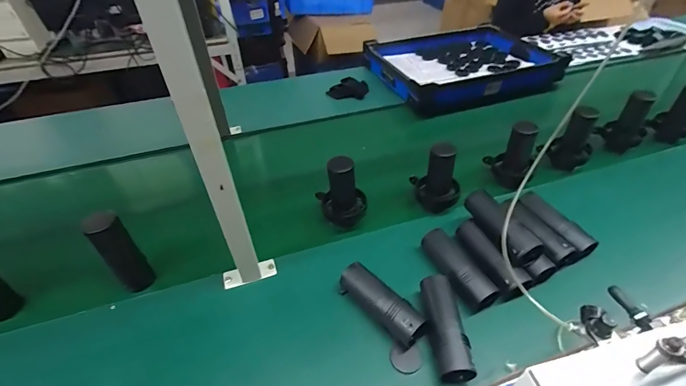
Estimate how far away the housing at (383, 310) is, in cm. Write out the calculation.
Edge pixels: (346, 267), (420, 337)
True size: about 17.9 cm
Apparent size = sqrt((420 - 346)^2 + (337 - 267)^2) = 102 px
Focal length: about 350 px
Distance from the camera = focal length * true size / apparent size = 350 * 17.9 / 102 = 61.4 cm
